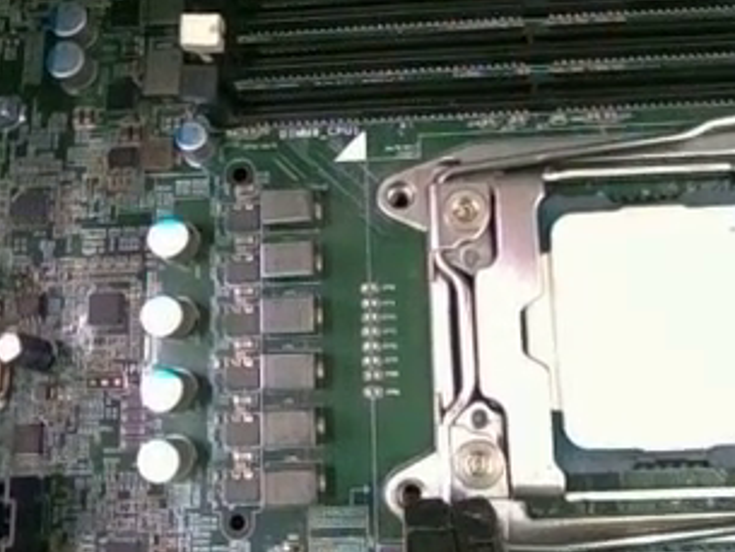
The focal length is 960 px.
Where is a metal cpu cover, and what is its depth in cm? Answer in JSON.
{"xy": [666, 324], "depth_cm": 17.1}
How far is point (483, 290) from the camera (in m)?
0.177
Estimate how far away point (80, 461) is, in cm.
18.0
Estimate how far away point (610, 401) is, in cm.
16.9
